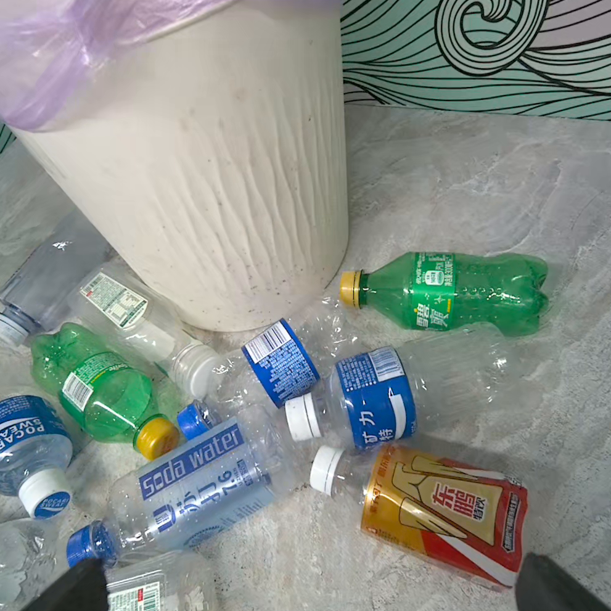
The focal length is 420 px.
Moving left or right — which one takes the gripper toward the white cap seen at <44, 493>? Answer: left
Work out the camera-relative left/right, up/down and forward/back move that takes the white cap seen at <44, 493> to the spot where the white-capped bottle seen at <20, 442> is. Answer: left 2.5 centimetres, up 3.3 centimetres, forward 1.0 centimetres
